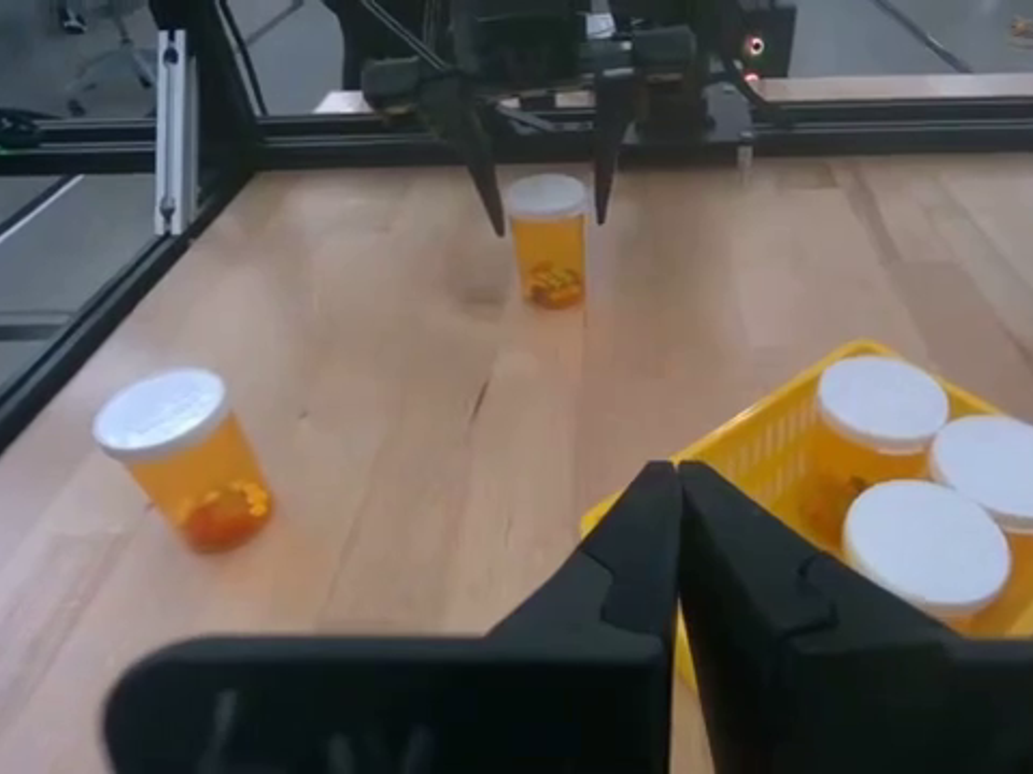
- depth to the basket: 0.268 meters.
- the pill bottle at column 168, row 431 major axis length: 0.076 meters.
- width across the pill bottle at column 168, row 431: 0.043 meters.
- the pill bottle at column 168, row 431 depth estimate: 0.254 meters.
